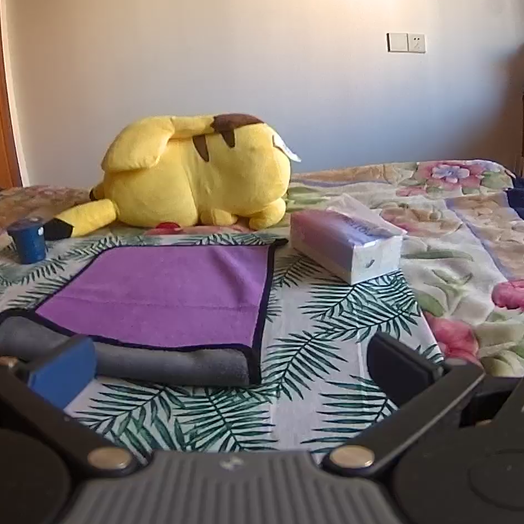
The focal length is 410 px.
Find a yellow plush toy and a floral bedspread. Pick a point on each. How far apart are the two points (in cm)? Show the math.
Yellow plush toy: at (182, 170), depth: about 78.1 cm
Floral bedspread: at (504, 301), depth: about 45.2 cm
Offset across the image: about 50.1 cm
Depth offset = 78.1 - 45.2 = 32.9 cm
Straight-line distance = sqrt(offset across the image^2 + depth offset^2) = sqrt(50.1^2 + 32.9^2) = 59.9 cm
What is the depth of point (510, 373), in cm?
31.7
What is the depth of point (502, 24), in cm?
134.7
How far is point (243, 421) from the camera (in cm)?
29.7
